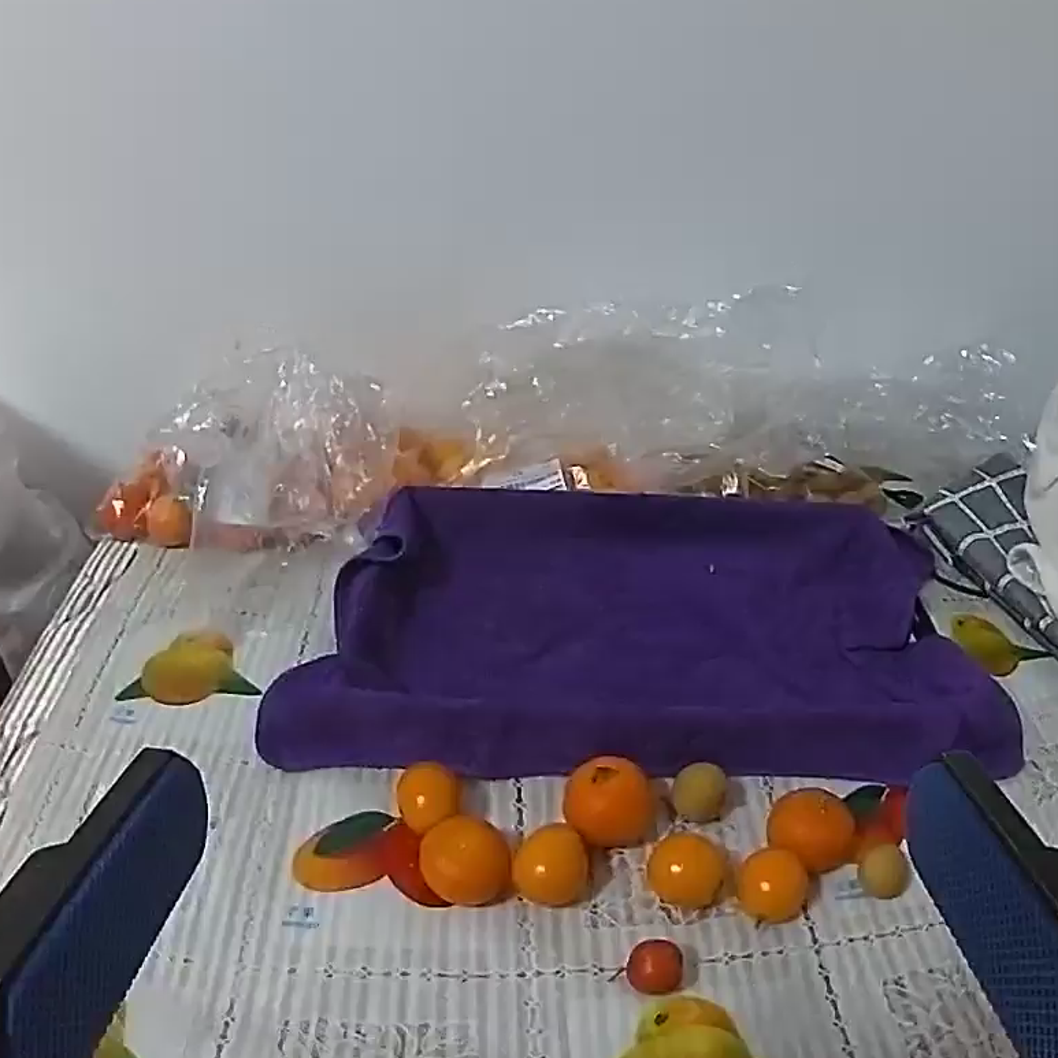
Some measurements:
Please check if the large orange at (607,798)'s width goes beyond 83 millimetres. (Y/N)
N
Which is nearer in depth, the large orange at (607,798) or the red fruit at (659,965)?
In the depth comparison of the large orange at (607,798) and the red fruit at (659,965), the closer one is the red fruit.
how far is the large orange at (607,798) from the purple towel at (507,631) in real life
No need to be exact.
The estimated distance from the large orange at (607,798) to the purple towel at (507,631) is 154 millimetres.
